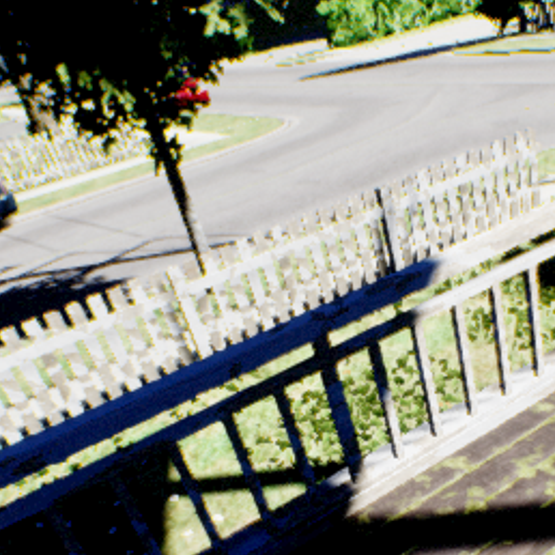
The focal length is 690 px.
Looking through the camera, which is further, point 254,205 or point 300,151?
point 300,151

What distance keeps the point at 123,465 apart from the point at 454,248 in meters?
1.85

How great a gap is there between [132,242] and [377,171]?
495 centimetres

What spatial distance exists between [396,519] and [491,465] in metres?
0.61

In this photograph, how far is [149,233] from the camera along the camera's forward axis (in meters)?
14.3

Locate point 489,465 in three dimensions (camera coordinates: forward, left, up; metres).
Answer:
(3.42, -1.12, -0.98)

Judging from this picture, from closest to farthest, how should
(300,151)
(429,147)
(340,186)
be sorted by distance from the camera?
(340,186) → (429,147) → (300,151)

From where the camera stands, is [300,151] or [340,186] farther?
[300,151]

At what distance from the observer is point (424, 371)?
3455 mm

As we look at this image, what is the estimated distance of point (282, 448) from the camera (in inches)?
233

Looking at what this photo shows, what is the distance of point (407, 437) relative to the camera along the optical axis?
3.74m

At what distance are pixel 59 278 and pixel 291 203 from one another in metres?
4.33

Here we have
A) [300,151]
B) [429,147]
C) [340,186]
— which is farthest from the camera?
[300,151]

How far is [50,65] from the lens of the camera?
8.78 metres

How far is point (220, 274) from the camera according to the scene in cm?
732

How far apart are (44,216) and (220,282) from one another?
40.2ft

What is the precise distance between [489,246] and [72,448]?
2.14 metres

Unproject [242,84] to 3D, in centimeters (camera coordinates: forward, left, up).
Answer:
(3720, 131, 891)

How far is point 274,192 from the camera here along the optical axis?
14957 millimetres

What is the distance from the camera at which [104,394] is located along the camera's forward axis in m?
7.79

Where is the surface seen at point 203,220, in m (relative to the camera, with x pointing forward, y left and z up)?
(14.24, 1.30, 0.97)

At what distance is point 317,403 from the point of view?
21.3 ft
